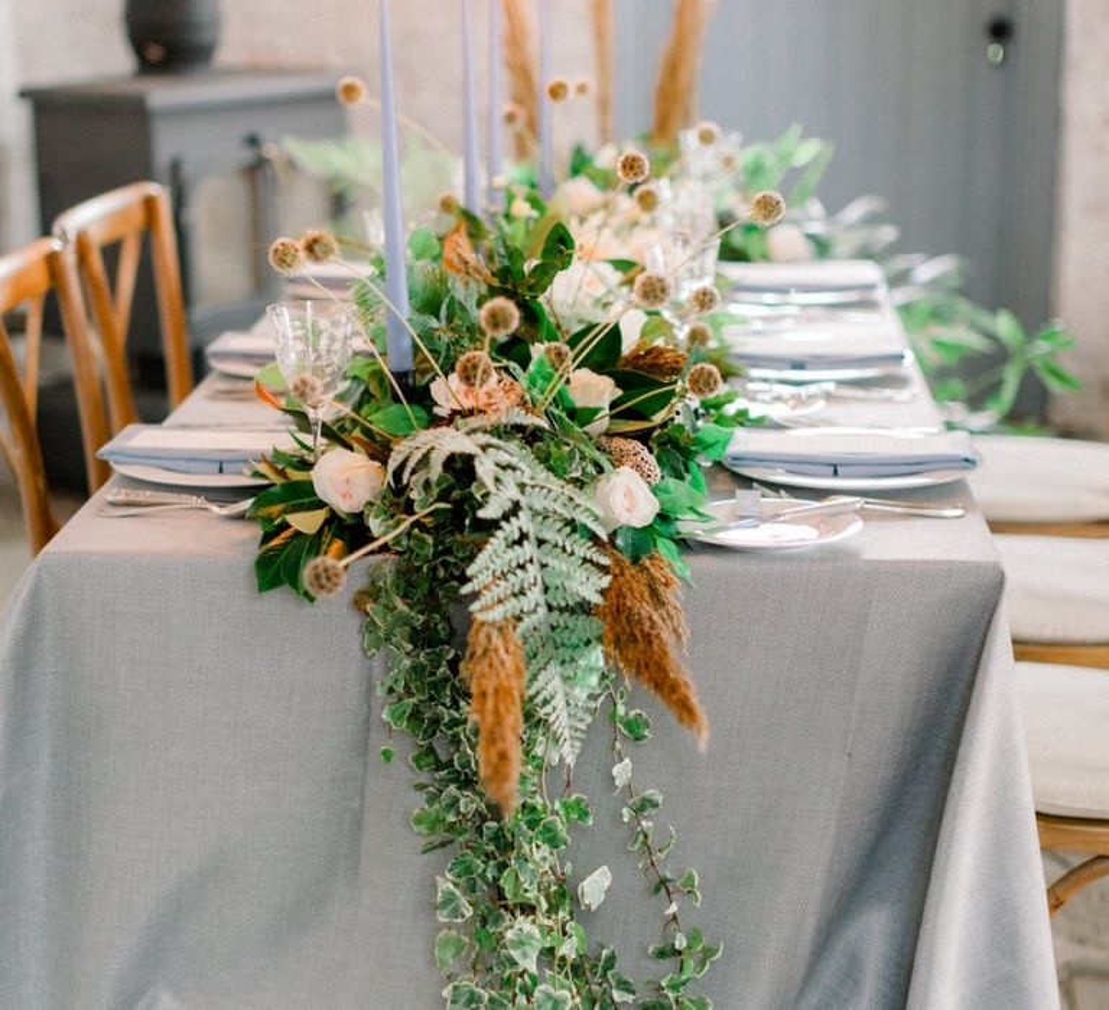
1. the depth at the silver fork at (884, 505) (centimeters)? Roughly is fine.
237 centimeters.
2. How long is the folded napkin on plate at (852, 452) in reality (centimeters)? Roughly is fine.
26 centimeters.
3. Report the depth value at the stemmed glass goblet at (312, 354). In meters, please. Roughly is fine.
2.29 meters.
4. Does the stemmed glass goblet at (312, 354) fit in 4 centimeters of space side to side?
No.
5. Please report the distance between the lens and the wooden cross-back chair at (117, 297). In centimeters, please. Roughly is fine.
337 centimeters.
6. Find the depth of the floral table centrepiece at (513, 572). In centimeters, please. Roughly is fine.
204 centimeters.
